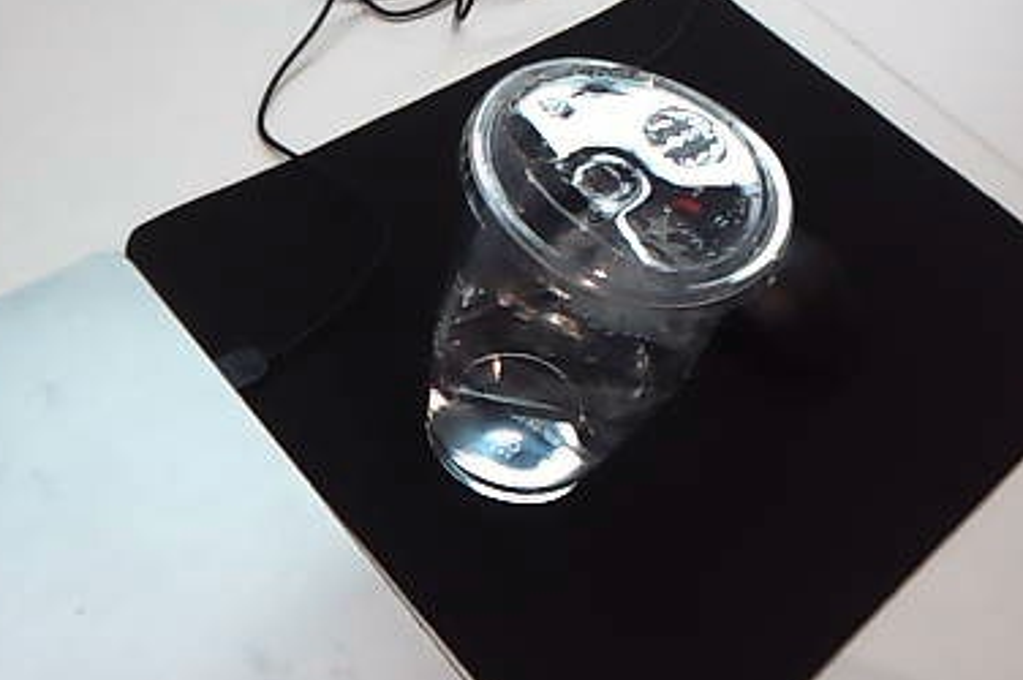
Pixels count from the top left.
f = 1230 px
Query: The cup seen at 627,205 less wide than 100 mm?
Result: yep
